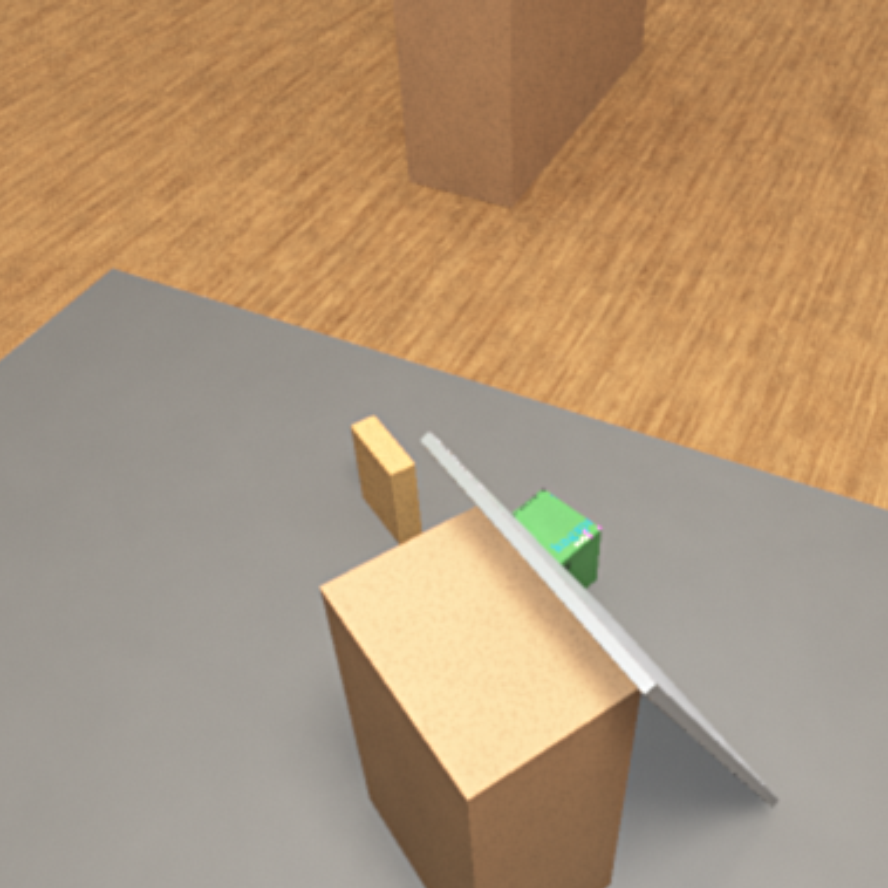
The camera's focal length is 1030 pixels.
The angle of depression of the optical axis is 46°.
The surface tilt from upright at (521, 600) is 90°.
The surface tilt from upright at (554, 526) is 90°.
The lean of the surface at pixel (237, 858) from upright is 90°.
